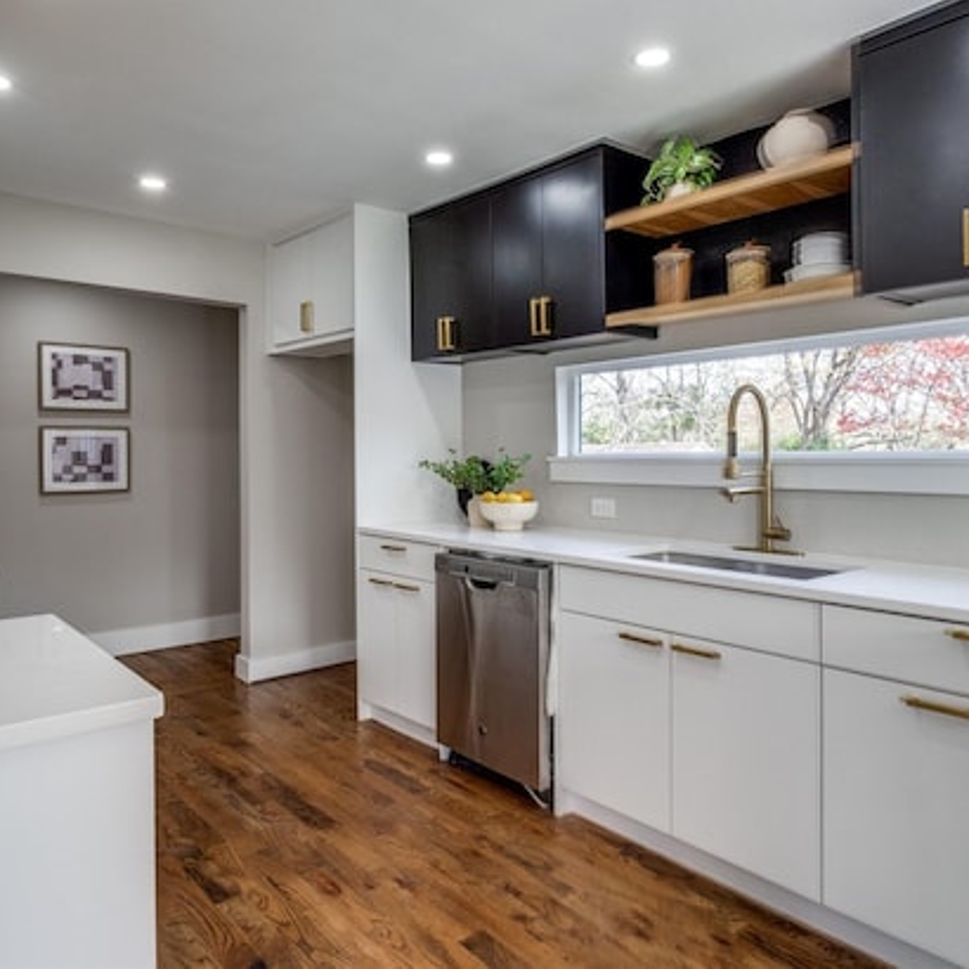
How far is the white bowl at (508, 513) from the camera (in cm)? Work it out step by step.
Opposite edges: (478, 507), (538, 510)
True size ≈ 26.3 cm
Size in the image = √((538 - 478)² + (510 - 507)²) = 60 px
Focal length ≈ 800 px
Depth = focal length · true size / size in the image = 800 · 26.3 / 60 = 350.7 cm
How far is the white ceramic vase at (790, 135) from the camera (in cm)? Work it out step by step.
Opposite edges: (757, 147), (834, 131)
True size ≈ 24.5 cm
Size in the image = √((834 - 757)² + (147 - 131)²) = 79 px
Depth = focal length · true size / size in the image = 800 · 24.5 / 79 = 248.1 cm
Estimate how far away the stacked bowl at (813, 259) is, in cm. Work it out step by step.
Opposite edges: (791, 256), (848, 256)
True size ≈ 17.6 cm
Size in the image = 848 - 791 = 57 px
Depth = focal length · true size / size in the image = 800 · 17.6 / 57 = 247.0 cm
